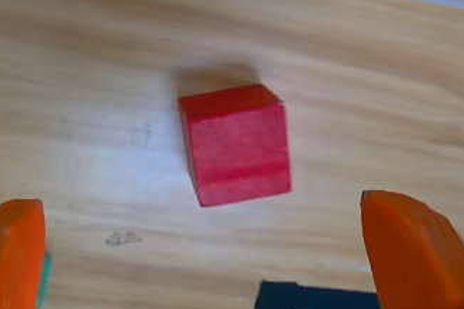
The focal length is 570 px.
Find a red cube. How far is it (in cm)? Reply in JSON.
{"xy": [235, 145], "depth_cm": 23.3}
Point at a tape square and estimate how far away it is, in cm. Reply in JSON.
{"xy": [287, 302], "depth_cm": 30.9}
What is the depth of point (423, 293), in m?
0.109
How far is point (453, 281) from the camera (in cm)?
10.1
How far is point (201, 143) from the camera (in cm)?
23.2
